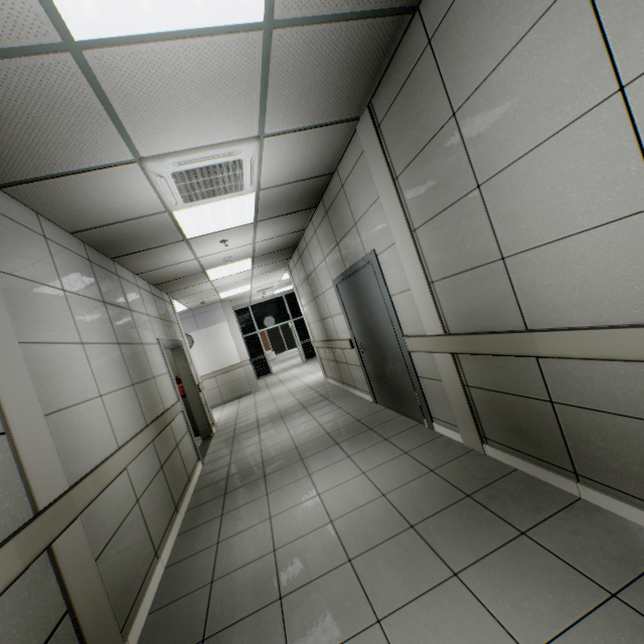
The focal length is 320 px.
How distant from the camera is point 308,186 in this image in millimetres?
4129

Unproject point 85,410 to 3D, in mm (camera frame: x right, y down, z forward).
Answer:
(-1837, 683, 2496)

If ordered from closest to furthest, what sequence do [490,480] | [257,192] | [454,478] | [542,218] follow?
1. [542,218]
2. [490,480]
3. [454,478]
4. [257,192]

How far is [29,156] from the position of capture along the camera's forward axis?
215cm

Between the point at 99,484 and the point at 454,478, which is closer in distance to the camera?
the point at 99,484

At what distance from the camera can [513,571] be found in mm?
1746

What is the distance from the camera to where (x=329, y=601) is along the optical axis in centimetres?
195

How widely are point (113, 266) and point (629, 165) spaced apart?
503cm

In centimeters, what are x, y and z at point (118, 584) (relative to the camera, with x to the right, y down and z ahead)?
(-138, 177, 218)

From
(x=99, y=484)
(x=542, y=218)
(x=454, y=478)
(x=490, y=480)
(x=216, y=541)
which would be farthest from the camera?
(x=216, y=541)

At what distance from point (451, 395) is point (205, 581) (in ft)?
8.47

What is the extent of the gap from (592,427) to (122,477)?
134 inches

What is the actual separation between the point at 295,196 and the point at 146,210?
183 centimetres

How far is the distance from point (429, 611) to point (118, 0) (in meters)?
3.33

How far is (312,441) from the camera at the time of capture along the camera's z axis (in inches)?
184

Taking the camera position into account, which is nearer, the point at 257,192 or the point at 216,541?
the point at 216,541

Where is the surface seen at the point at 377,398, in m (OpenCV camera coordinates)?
(0.91, 1.25, 5.24)

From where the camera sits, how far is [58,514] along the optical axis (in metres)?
1.81

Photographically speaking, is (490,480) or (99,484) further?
(490,480)

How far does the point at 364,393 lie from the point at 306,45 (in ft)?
16.2

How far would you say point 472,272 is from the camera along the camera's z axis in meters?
2.36

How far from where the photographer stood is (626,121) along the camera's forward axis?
1.29 meters

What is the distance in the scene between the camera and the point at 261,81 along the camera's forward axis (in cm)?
220
